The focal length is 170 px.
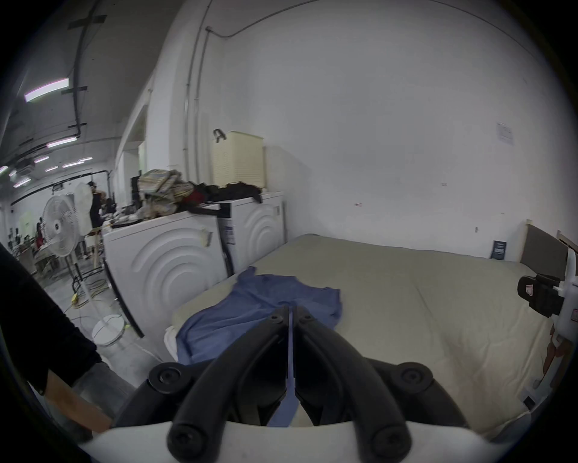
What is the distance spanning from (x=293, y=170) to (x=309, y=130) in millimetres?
360

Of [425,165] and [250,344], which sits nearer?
[250,344]

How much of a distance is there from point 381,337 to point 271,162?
4.878 ft

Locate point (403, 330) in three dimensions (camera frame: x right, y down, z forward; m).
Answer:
(0.358, 0.307, 0.398)

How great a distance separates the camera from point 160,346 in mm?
519

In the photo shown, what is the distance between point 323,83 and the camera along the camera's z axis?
1031mm

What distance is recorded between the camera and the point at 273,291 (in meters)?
0.662

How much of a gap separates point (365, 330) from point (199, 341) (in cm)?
50.4

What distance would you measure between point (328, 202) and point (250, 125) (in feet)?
3.579

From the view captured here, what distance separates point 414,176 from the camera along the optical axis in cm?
93.6

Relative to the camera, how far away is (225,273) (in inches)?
35.45

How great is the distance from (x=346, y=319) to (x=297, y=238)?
0.837 m

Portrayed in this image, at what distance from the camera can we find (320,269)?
0.825m

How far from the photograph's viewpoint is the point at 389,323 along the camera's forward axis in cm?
44.1

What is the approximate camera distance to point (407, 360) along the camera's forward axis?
298 millimetres

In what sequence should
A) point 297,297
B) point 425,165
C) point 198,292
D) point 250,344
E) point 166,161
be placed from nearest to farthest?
point 250,344
point 297,297
point 198,292
point 425,165
point 166,161

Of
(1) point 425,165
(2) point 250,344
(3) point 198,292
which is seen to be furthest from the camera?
(1) point 425,165

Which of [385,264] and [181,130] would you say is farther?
[181,130]

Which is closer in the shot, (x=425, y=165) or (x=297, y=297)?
(x=297, y=297)

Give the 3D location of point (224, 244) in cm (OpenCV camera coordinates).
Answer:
(-38.8, 7.6, 98.2)

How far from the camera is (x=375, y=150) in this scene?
1.028 meters

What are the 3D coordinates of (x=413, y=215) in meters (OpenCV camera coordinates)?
(0.884, -0.117, 1.004)

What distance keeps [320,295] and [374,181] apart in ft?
3.014
